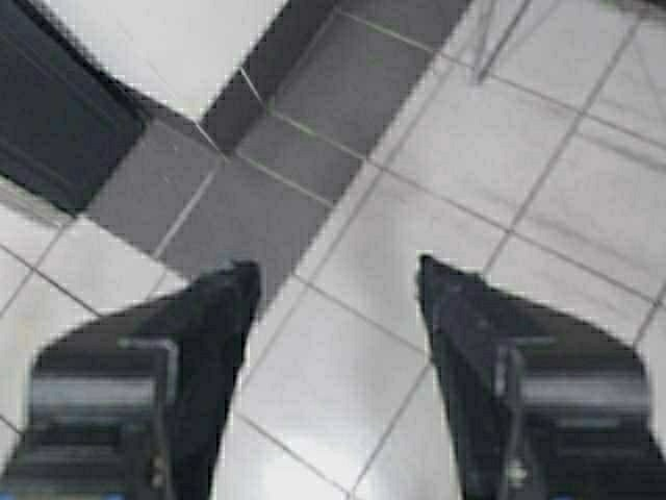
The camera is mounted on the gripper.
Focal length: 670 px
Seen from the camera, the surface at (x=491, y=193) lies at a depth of 51in.
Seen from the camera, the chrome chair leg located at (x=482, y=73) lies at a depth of 55in.
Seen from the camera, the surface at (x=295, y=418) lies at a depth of 49in.
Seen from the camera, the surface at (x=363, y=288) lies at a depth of 51in.
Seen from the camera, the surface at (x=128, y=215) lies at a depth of 57in.
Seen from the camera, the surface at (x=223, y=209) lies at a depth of 55in.
